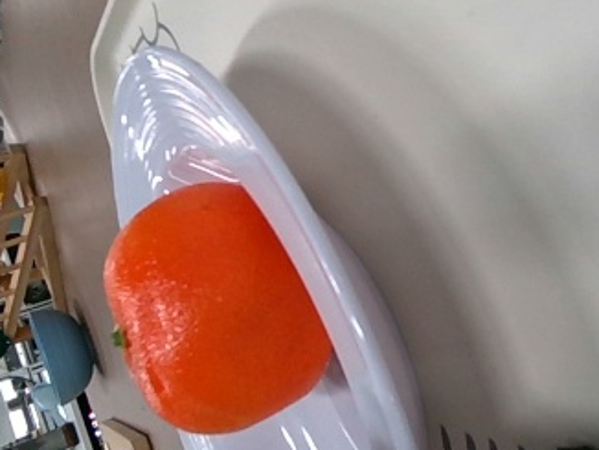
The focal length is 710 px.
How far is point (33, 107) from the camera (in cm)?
75.9
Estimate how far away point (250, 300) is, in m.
0.187
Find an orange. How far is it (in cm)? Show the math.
Pixel: (212, 309)
Opposite edges: (151, 204), (266, 417)
Span in the image = √((266 − 151)² + (417 − 204)²) = 242 px
Physical span ≈ 6.8 cm
Distance = focal length × physical span / span in the image = 710 × 6.8 / 242 = 20.0 cm
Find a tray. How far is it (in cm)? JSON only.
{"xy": [577, 33], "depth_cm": 11.5}
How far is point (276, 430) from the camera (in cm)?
27.3
